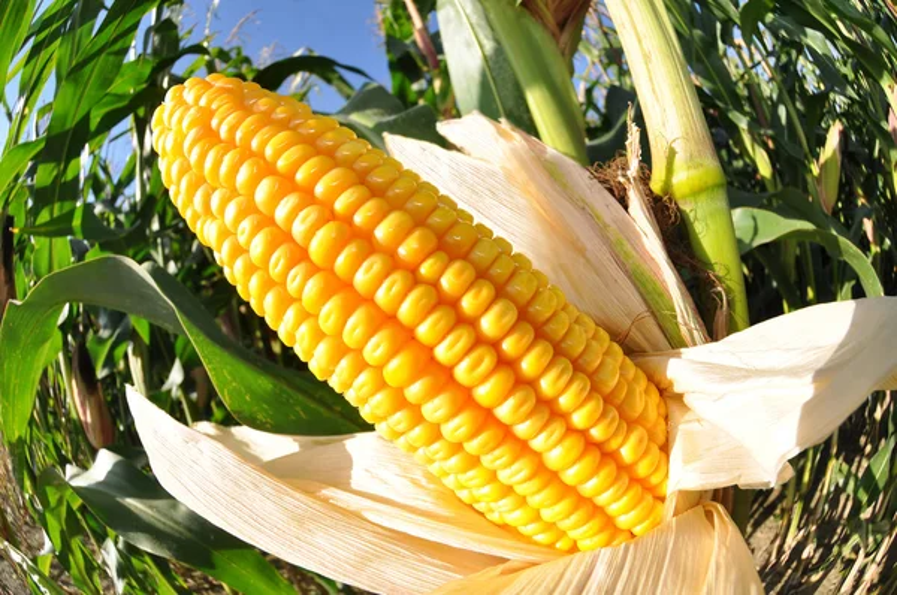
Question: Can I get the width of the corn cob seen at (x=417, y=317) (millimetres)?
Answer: Around 62 millimetres.

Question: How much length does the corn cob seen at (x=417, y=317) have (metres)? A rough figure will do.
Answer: Around 0.18 metres.

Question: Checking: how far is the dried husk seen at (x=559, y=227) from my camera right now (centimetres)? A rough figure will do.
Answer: Around 28 centimetres.

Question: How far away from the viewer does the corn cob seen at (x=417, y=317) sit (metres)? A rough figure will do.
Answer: Around 0.24 metres.

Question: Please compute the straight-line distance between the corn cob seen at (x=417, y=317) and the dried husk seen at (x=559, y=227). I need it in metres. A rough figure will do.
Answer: Around 0.07 metres.

